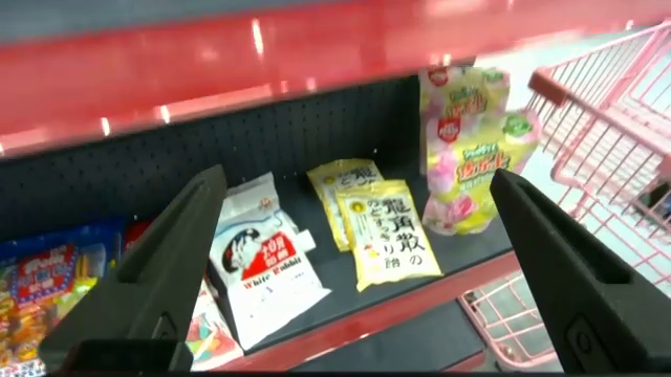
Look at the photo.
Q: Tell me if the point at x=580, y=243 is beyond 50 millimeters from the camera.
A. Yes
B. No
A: A
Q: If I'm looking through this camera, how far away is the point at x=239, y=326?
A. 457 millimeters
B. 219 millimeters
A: A
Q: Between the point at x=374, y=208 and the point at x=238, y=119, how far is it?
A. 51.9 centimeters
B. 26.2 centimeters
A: B
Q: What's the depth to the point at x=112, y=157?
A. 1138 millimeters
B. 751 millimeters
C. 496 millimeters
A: C
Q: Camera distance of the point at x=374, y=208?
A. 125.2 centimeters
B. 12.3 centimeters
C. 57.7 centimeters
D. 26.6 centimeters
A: C
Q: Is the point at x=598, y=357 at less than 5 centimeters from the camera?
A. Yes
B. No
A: B
